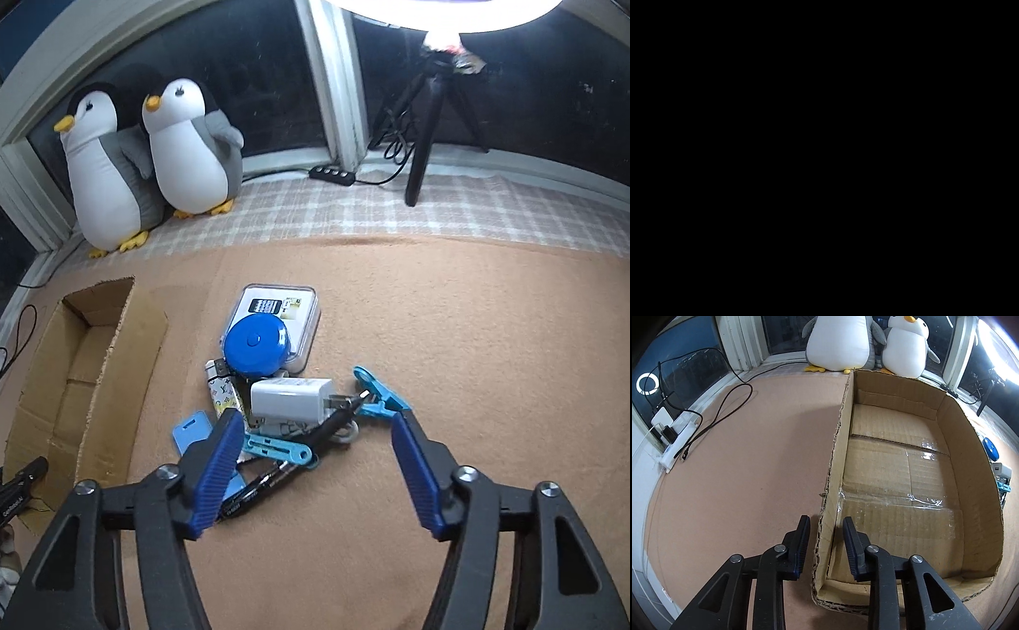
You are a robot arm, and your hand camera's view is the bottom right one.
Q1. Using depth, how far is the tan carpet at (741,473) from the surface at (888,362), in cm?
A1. 41.0

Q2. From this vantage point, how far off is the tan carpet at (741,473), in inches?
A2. 6.6

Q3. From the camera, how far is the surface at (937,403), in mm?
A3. 171

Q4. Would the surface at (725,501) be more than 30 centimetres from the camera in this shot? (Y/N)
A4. N

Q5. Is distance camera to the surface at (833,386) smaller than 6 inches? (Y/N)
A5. N

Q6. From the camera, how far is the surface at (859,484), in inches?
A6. 5.9

